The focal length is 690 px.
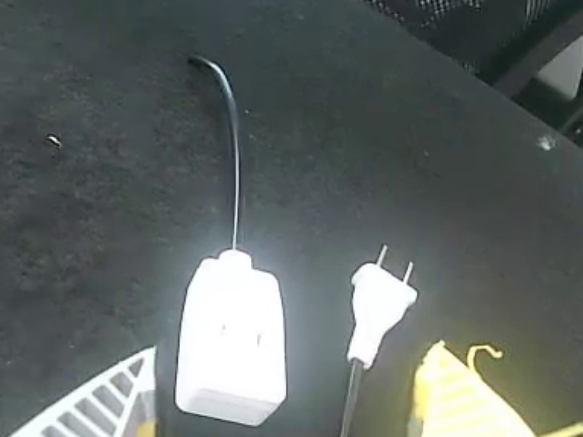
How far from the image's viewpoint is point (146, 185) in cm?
26.1

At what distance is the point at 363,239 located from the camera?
293 millimetres

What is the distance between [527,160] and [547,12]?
0.594 ft

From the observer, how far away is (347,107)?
1.151 feet

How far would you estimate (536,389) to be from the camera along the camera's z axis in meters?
0.280

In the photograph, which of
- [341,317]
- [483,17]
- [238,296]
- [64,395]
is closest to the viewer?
[64,395]

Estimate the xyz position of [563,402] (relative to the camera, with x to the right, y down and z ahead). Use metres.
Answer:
(0.106, 0.072, 0.282)

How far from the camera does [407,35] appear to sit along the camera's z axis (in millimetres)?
426

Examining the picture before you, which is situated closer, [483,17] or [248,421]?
[248,421]

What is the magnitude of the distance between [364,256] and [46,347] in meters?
0.135

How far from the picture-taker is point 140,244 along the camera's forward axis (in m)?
0.242

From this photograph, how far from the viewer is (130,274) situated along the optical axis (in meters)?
0.231

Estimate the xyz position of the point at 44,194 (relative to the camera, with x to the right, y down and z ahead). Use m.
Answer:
(-0.087, -0.009, 0.238)

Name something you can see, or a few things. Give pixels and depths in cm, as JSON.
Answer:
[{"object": "outlet socket", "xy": [232, 343], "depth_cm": 20.7}]

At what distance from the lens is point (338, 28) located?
39.8 centimetres

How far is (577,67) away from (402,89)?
361 millimetres

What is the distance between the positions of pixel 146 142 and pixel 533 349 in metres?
0.179

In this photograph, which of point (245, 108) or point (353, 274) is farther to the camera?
point (245, 108)
